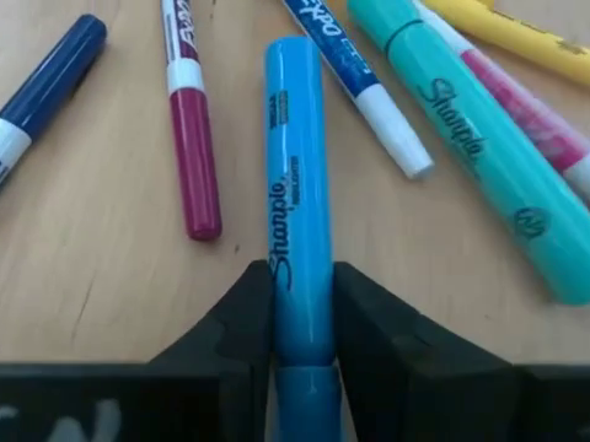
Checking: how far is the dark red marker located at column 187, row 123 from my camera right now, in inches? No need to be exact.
Approximately 4 inches.
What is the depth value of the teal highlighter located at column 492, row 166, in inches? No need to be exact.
Approximately 5 inches.
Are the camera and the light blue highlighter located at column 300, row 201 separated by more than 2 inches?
Yes.
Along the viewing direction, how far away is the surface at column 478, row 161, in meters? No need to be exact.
Approximately 0.12 meters.
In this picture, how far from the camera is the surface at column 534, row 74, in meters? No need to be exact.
Approximately 0.15 meters.
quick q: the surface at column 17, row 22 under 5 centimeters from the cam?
No.
